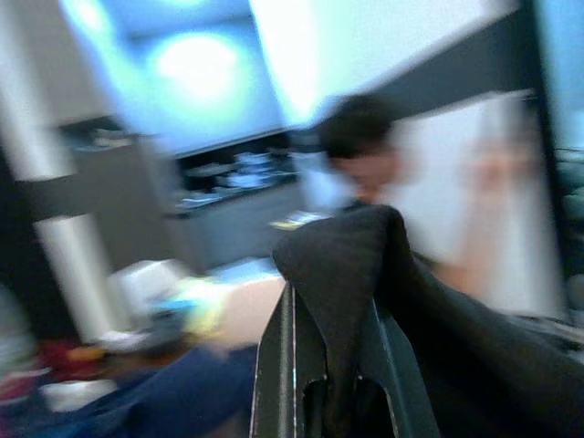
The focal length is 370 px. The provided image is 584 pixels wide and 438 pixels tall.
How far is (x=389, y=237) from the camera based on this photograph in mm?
89

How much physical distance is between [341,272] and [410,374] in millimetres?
25

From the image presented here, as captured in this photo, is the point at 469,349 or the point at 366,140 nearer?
the point at 469,349

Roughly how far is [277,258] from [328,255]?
0.039 feet

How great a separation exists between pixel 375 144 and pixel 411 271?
0.810 m

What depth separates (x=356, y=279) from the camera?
80 millimetres

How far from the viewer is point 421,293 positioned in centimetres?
9.1

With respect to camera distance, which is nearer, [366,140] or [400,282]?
[400,282]

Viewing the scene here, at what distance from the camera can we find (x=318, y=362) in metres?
0.069

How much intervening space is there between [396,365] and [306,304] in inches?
0.84

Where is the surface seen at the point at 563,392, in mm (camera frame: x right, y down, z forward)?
(66, 43, 90)

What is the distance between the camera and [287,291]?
0.083 m

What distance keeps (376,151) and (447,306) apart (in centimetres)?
81.6

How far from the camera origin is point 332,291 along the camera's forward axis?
0.079 meters

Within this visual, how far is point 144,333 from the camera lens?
855mm

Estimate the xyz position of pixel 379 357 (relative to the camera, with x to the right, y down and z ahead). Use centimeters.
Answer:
(1.6, 2.6, 6.8)

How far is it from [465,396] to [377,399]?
4.5 centimetres

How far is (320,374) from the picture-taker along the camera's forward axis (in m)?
0.067

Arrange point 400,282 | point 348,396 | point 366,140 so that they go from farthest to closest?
point 366,140 → point 400,282 → point 348,396

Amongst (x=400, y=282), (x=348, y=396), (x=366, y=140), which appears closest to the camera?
(x=348, y=396)

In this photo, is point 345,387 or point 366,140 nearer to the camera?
point 345,387

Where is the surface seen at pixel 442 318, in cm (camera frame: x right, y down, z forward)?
(3.8, 2.6, 9.2)

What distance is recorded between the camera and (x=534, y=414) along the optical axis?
94mm
